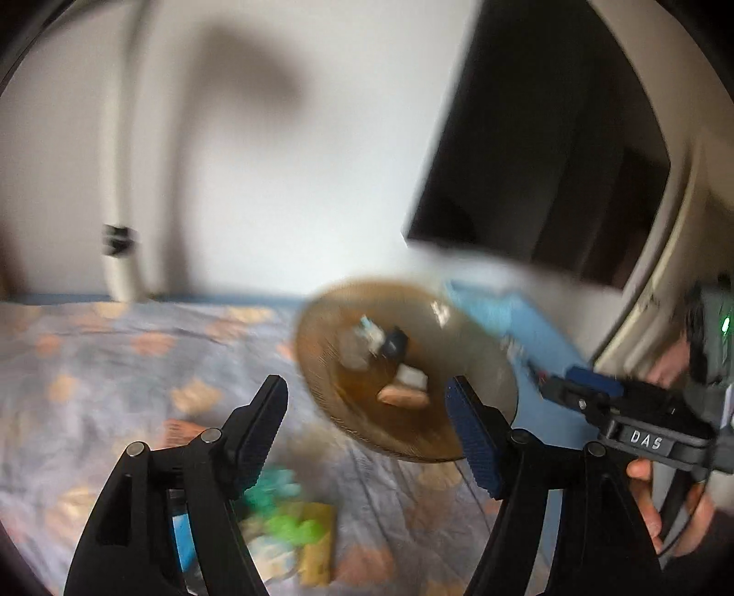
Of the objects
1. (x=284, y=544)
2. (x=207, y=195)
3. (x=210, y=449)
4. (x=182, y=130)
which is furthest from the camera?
(x=207, y=195)

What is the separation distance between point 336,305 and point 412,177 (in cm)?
20.8

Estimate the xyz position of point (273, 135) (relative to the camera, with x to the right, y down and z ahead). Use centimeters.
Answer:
(-10.7, -20.4, 27.8)

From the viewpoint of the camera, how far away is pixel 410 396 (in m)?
0.308

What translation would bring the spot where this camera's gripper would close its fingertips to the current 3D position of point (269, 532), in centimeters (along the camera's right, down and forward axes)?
(-6.8, 13.0, 1.7)

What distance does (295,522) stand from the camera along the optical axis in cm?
15.6

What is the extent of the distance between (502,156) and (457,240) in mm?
123

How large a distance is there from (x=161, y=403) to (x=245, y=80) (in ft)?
1.194

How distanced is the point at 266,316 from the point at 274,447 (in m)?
0.179

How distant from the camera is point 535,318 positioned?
0.467 meters

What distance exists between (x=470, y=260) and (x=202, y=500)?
525 mm

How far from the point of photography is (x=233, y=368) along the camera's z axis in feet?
0.959

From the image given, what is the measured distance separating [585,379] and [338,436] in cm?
23.9

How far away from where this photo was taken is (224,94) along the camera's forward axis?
0.225m

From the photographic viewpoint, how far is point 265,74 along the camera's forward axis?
226 millimetres

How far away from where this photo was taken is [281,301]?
0.415 meters

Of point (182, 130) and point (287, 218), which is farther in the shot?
point (287, 218)

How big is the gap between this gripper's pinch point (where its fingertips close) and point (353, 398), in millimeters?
191

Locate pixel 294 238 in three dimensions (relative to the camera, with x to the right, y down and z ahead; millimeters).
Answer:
(-95, -94, 372)

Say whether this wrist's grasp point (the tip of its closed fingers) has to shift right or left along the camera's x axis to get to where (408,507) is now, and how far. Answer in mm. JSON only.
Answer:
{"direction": "right", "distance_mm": 42}

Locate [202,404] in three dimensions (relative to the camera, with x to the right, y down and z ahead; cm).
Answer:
(-16.5, 10.0, 24.4)

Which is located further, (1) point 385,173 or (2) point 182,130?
(1) point 385,173

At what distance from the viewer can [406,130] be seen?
318 mm

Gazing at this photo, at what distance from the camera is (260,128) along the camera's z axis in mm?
268

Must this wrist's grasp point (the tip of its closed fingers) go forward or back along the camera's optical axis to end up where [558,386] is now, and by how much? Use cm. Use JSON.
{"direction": "forward", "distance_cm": 2.9}

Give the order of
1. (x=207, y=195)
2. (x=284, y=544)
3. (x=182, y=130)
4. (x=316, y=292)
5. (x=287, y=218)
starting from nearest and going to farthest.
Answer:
(x=284, y=544), (x=182, y=130), (x=207, y=195), (x=287, y=218), (x=316, y=292)

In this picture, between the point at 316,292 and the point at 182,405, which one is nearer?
the point at 182,405
